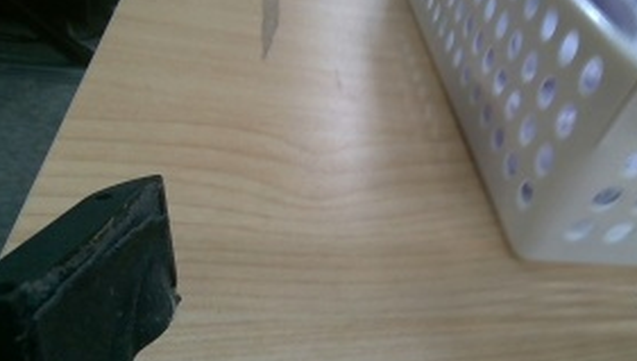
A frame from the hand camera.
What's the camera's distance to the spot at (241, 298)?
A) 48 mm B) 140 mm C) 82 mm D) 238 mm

B

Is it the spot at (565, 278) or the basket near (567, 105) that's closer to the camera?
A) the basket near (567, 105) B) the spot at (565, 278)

A

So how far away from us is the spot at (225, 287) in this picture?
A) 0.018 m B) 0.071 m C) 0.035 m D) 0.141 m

D

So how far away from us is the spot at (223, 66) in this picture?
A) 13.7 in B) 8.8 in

B

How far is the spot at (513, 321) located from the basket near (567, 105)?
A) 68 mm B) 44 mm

A

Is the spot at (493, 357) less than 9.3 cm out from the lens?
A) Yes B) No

B

